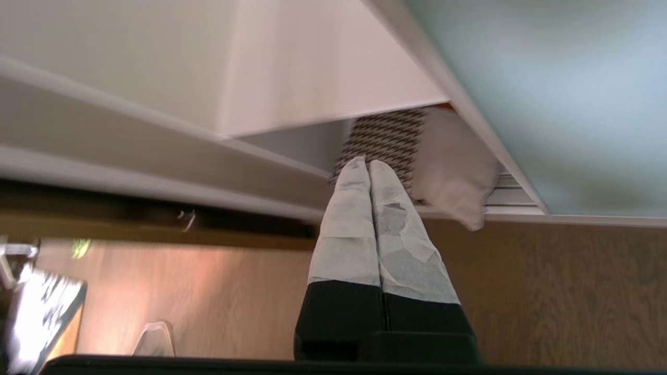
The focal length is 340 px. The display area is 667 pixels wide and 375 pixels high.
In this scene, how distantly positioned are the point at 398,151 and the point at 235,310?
3.098ft

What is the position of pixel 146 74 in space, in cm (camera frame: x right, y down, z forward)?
(-33.1, -20.1, 58.5)

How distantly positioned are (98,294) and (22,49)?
2062mm

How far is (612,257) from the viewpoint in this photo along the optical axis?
0.70 meters

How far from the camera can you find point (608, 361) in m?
0.68

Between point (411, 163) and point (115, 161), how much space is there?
59.9 cm

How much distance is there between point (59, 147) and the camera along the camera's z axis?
506mm

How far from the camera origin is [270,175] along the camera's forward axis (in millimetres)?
827

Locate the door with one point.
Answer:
(562,104)

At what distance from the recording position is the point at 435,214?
902mm

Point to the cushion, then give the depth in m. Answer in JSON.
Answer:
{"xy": [448, 166], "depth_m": 0.728}

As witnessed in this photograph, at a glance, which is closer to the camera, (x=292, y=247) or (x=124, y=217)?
(x=124, y=217)

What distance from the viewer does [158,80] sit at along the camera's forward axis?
60.1 centimetres

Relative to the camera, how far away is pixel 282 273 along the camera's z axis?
1.22m

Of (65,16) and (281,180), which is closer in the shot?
(65,16)

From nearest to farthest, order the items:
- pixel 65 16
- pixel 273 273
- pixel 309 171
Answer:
pixel 65 16 → pixel 309 171 → pixel 273 273

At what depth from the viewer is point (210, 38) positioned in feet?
2.23

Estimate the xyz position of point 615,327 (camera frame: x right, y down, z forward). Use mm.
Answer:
(578, 285, 680)

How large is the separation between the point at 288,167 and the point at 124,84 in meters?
0.41
